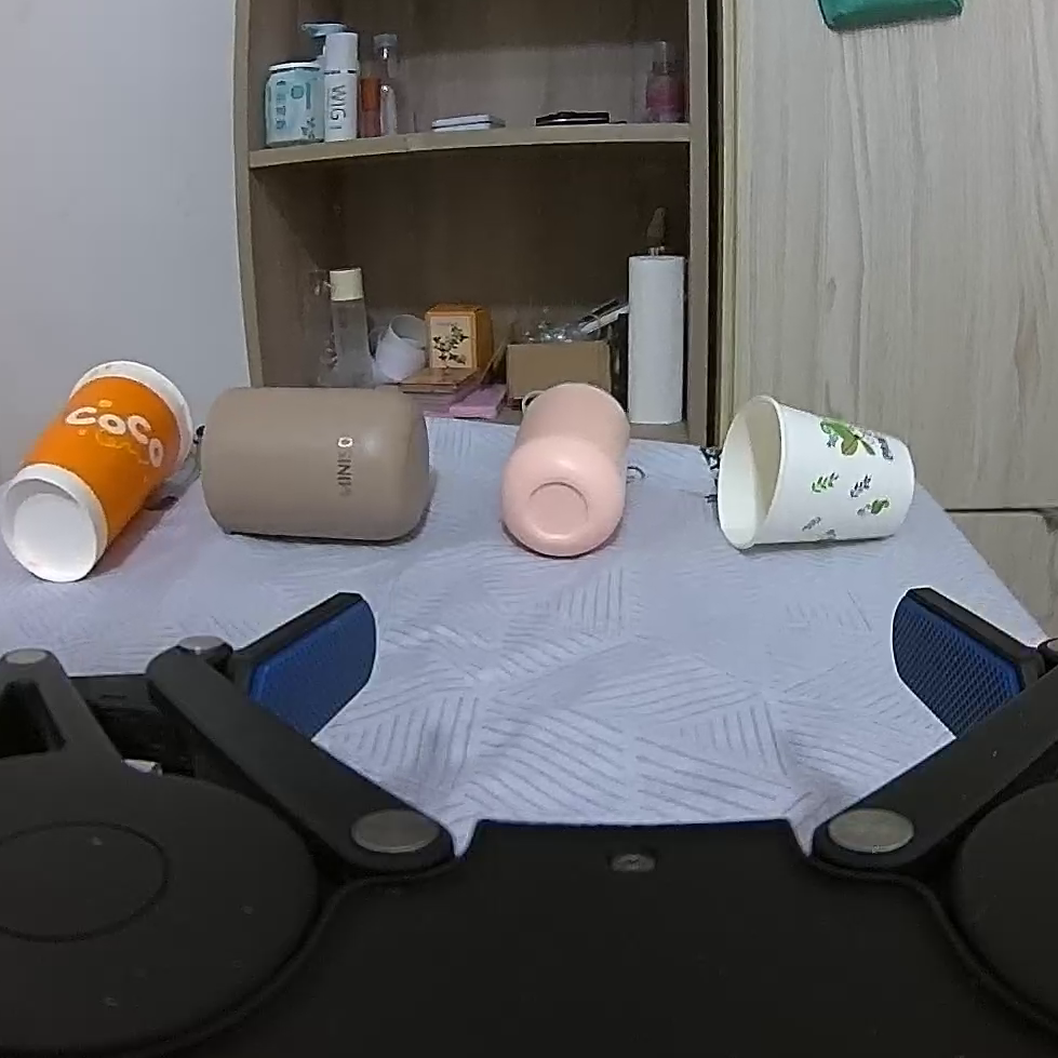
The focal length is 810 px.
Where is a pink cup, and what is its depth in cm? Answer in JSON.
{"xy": [564, 481], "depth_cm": 35.6}
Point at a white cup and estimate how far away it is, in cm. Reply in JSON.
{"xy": [799, 477], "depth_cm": 34.5}
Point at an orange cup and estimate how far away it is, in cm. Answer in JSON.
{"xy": [90, 471], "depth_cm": 32.6}
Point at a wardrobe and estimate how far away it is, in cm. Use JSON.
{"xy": [966, 232], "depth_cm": 67.0}
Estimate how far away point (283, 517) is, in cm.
35.7
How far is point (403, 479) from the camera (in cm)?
36.1
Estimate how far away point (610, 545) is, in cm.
37.8
